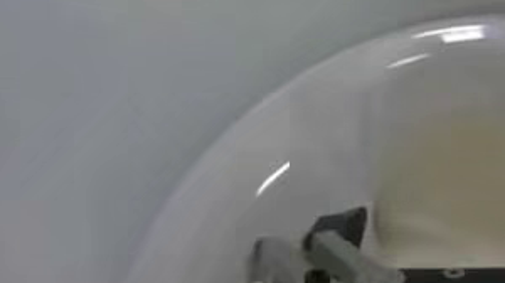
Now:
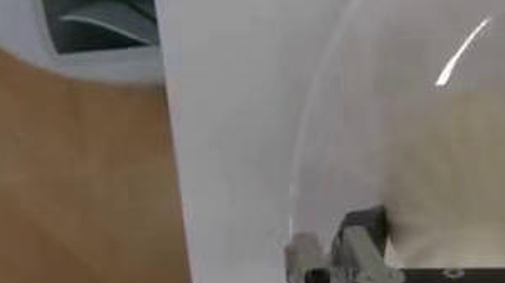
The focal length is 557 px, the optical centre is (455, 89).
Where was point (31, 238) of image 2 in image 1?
out of view
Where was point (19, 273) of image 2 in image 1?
out of view
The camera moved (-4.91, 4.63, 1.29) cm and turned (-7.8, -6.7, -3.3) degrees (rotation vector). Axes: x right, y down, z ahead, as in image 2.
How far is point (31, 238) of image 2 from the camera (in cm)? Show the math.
Same point in image 1: out of view, so can't triangulate
Estimated depth: about 105.8 cm
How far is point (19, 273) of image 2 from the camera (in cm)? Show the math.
Same point in image 1: out of view, so can't triangulate
Estimated depth: about 106.5 cm
